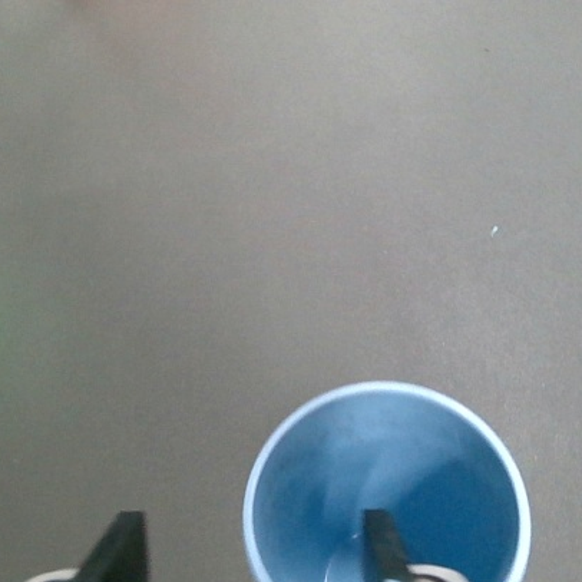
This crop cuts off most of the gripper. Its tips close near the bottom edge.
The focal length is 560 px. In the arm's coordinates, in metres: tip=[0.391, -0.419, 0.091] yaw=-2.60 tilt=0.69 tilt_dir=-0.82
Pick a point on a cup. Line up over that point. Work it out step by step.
Cup: pixel (435, 480)
Spot straight below the gripper: (254, 560)
Gap right in the picture ≈ 0.056 m
Gap up in the picture ≈ 0.023 m
Picture right, in the arm's axes = (cos(yaw), sin(yaw)) = (cos(-2.60), sin(-2.60)) = (-0.857, -0.516)
Picture up, in the arm's axes = (-sin(yaw), cos(yaw)) = (0.516, -0.857)
Move = gap right × picture right + gap up × picture up = 0.056 × (-0.857, -0.516) + 0.023 × (0.516, -0.857) = (-0.036, -0.049) m
Target = tip + move = (0.391, -0.419) + (-0.036, -0.049) = (0.355, -0.468) m
Length of the move = √((-0.036)² + (-0.049)²) = 0.061 m
Lined up before moving (within 0.02 m)? 0.061 ≥ 0.02, so no
